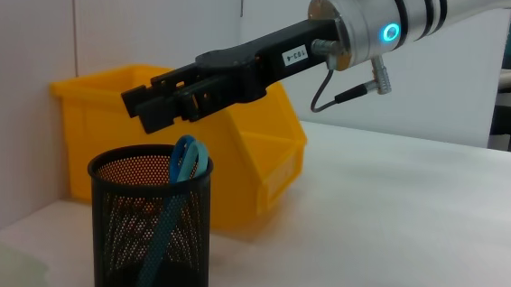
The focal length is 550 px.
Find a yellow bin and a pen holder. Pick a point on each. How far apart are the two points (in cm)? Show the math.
Yellow bin: at (240, 143), depth ≈ 46.2 cm
Pen holder: at (134, 195), depth ≈ 33.4 cm
Difference in the image plane ≈ 6.7 cm
Depth difference = 46.2 - 33.4 = 12.8 cm
Straight-line distance = sqrt(difference in the image plane^2 + depth difference^2) = sqrt(6.7^2 + 12.8^2) = 14.4 cm
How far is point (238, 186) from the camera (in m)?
0.476
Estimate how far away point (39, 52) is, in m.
0.504
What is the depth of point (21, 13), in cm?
47.8
